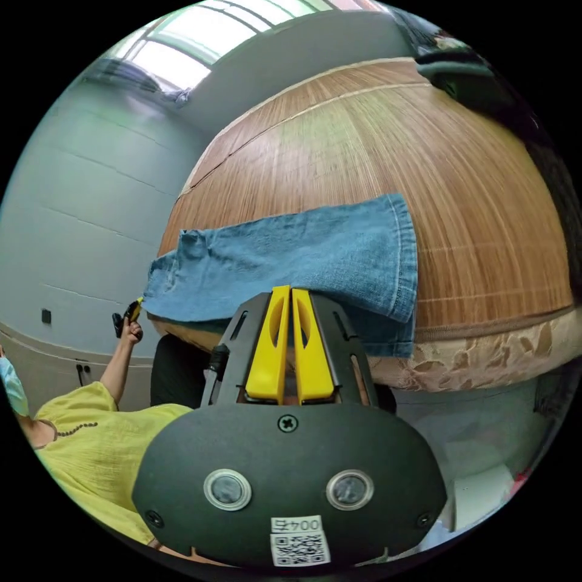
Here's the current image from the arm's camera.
distance from camera to the surface at (213, 174)?
(1) 44 cm (2) 30 cm (3) 65 cm
(3) 65 cm
What's the distance to the surface at (168, 351) from the camera position?
(1) 29 cm (2) 53 cm (3) 97 cm
(2) 53 cm
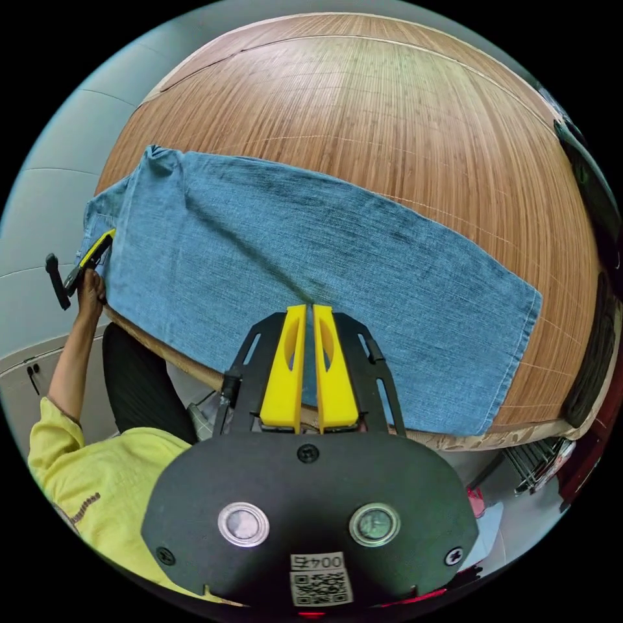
distance from camera to the surface at (405, 200)?
(1) 15 cm (2) 31 cm
(1) 15 cm
What's the distance to the surface at (283, 192) from the camera position?
(1) 8 cm (2) 4 cm (3) 17 cm
(3) 17 cm
